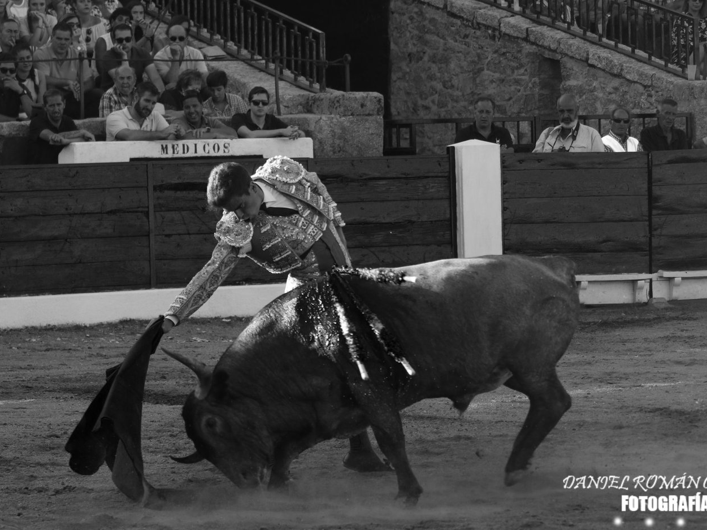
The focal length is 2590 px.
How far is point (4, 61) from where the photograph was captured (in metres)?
18.3

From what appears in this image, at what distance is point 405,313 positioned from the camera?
860 centimetres

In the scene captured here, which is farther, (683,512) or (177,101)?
(177,101)

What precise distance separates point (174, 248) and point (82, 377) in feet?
14.7

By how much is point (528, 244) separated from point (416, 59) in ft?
27.7

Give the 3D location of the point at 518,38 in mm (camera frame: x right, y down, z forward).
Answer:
(1631, -2237, 25661)

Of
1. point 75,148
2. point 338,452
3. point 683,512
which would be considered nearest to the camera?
point 683,512

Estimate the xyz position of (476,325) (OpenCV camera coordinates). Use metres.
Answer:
(0.41, 0.20, 8.65)

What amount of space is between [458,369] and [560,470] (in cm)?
82

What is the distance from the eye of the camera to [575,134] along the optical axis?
19.4m

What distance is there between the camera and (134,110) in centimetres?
1844

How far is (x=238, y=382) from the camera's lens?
861 cm

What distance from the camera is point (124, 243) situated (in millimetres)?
18045

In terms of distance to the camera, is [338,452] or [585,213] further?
[585,213]

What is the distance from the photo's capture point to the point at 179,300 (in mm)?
8947

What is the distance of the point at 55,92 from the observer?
17.6 m

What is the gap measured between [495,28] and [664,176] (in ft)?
22.5

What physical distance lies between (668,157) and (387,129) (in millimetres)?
3883

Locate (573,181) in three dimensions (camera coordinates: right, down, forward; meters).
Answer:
(1.63, -0.62, 19.29)

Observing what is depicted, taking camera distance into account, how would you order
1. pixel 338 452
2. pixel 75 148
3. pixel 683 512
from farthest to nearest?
pixel 75 148
pixel 338 452
pixel 683 512

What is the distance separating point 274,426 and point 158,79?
1182 centimetres

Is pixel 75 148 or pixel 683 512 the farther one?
pixel 75 148

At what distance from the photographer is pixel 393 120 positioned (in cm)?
2219
